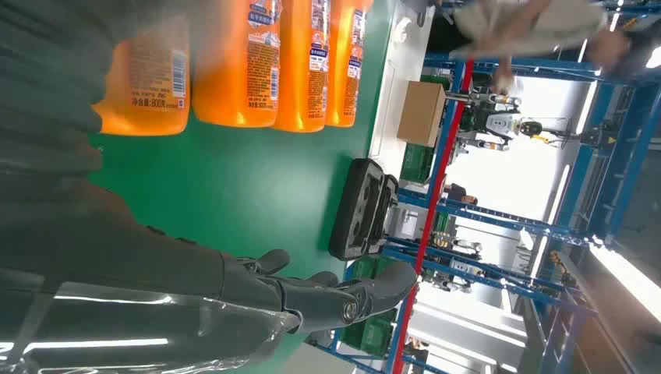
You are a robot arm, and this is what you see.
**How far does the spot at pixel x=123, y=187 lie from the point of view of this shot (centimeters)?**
28

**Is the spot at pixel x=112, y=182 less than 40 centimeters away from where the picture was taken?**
Yes.

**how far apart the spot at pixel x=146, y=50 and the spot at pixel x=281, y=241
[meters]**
0.40

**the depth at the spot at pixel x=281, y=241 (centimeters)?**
57

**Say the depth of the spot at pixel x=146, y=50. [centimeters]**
21

